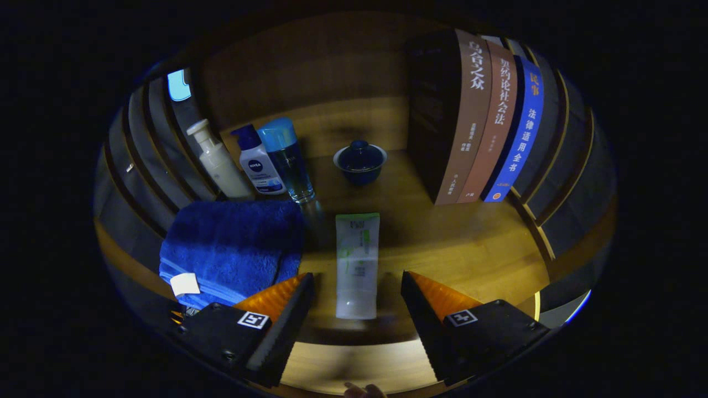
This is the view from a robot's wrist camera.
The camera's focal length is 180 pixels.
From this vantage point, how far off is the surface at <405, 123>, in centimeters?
28.4 centimeters.
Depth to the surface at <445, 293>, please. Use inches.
3.8 inches.
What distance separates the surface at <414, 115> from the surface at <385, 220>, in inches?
7.6 inches.
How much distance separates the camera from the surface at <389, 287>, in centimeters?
16.4 centimeters.
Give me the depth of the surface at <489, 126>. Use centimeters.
12.5 centimeters.
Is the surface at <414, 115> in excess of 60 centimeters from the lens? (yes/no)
No.
